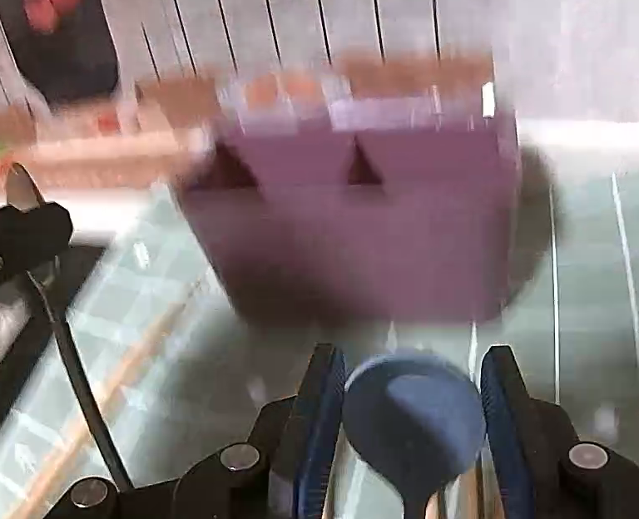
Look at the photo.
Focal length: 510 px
[INFO] proximity winner the spot at pixel (x=222, y=116) vs the spot at pixel (x=467, y=165): the spot at pixel (x=467, y=165)
[INFO] real distance the spot at pixel (x=136, y=268) to the spot at pixel (x=222, y=116): 0.147m
[INFO] distance camera to the spot at pixel (x=218, y=308): 0.366m
[INFO] range to the spot at pixel (x=248, y=391): 0.305m
[INFO] distance from camera to the spot at pixel (x=564, y=354): 0.269m
[INFO] the spot at pixel (x=362, y=222) range from camera: 0.255m
[INFO] dist the spot at pixel (x=564, y=354) to the spot at pixel (x=248, y=391): 0.189m
[INFO] the spot at pixel (x=136, y=268) z-depth: 0.409m
